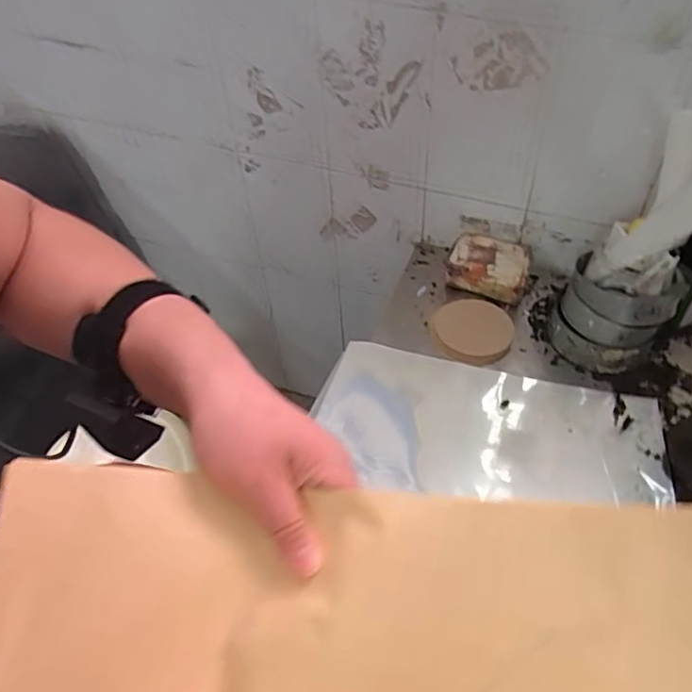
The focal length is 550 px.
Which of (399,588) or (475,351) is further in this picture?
(475,351)

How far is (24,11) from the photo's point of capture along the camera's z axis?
1.108m

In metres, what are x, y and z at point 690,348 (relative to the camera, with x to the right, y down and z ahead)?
(0.603, 0.004, 0.875)

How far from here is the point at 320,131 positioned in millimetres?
1031

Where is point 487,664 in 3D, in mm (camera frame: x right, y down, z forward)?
(77, 171, 278)

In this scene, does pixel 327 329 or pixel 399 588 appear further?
pixel 327 329

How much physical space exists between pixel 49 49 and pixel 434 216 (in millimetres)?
780

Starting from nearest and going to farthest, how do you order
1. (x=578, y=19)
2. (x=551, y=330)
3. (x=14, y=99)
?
(x=578, y=19) → (x=551, y=330) → (x=14, y=99)

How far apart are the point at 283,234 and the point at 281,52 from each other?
369mm

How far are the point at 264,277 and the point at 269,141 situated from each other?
328mm

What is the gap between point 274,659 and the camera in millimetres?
293

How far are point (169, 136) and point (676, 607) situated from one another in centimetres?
117.6

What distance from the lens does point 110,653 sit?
30.1 centimetres

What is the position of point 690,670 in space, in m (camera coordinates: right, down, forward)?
(0.205, 0.194, 0.290)

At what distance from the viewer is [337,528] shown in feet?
0.957

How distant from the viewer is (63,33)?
1.104 meters

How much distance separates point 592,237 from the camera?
3.097 feet

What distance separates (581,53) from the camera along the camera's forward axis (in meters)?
0.766

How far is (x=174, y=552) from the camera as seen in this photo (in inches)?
12.12

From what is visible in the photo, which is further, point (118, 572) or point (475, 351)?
point (475, 351)

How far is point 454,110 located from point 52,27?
0.751m

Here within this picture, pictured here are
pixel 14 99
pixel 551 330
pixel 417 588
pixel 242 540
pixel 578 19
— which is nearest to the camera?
pixel 417 588

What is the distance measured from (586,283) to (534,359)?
0.506ft
